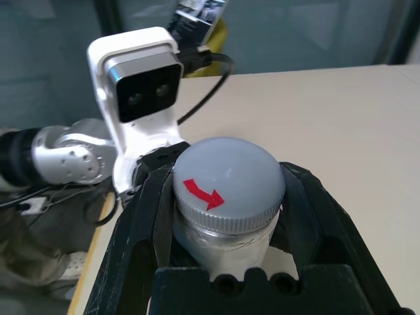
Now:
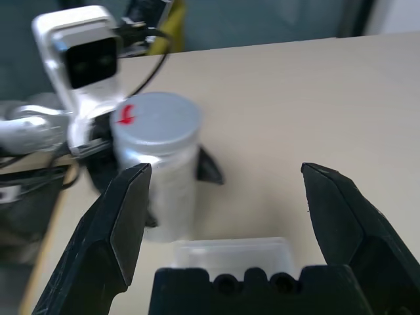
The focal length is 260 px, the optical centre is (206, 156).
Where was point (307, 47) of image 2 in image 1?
[354, 74]
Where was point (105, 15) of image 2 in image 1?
[169, 38]
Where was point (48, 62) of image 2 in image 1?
[99, 92]
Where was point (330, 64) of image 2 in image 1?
[383, 94]
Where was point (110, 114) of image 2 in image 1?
[159, 151]
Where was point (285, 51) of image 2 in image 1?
[330, 78]
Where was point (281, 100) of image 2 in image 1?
[332, 133]
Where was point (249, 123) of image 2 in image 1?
[297, 157]
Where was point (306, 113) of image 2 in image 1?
[363, 149]
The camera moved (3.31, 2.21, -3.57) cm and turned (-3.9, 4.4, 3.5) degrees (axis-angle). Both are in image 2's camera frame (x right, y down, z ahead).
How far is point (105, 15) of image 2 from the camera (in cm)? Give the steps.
Match in image 1: (169, 38)
Lens distortion: small
With the camera's turn undone = (169, 38) rotated by (3.9, -4.4, -3.5) degrees = (139, 17)
Parallax in x = 139 - 105 = 34 px
Pixels from centre = 139 - 206 = -67 px
Depth = (focal length × move right - pixels from centre × move ahead) / parallax = (260 × 3.31 - (-67) × (-3.57)) / 34 = (860.6 - 239.19) / 34 = 621.41 / 34 = 18.3 cm
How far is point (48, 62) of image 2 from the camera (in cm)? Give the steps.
Match in image 1: (99, 92)
Lens distortion: small
With the camera's turn undone = (99, 92) rotated by (3.9, -4.4, -3.5) degrees = (68, 78)
Parallax in x = 68 - 48 = 20 px
Pixels from centre = 68 - 206 = -138 px
Depth = (focal length × move right - pixels from centre × move ahead) / parallax = (260 × 3.31 - (-138) × (-3.57)) / 20 = (860.6 - 492.66) / 20 = 367.94 / 20 = 18.4 cm
